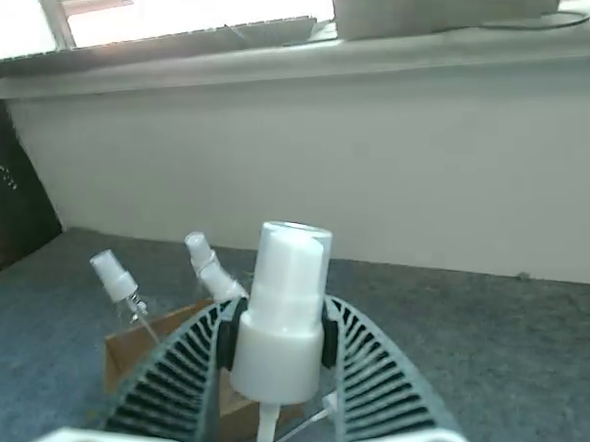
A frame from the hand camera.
Input: I need to know which of pixel 172,356 and pixel 132,75 is farther from the camera. Tell me briefly.
Output: I think pixel 132,75.
Input: Find the depth of pixel 397,238. (Unit: centimeters) Tell me briefly.
Output: Somewhere near 50.9 centimeters.
Input: Please identify which of pixel 331,144 and pixel 401,428 is nearest the camera. Tell me briefly.
Output: The closer one is pixel 401,428.
Input: the depth at pixel 30,219? (Unit: centimeters) Tell me briefly.
Output: It's roughly 71.4 centimeters from the lens.
Input: How far away does pixel 324,319 sit from the point where this was shot? (Unit: centimeters) Tell me briefly.
Output: Maybe 11.6 centimeters.
Input: dist pixel 324,319 to pixel 30,219? (Unit: centimeters) Tell me briefly.
Output: About 73.6 centimeters, straight-line.
Input: Pixel 401,428 from pixel 132,75, distance? (Unit: centimeters) Tell me briefly.
Output: I get 49.3 centimeters.
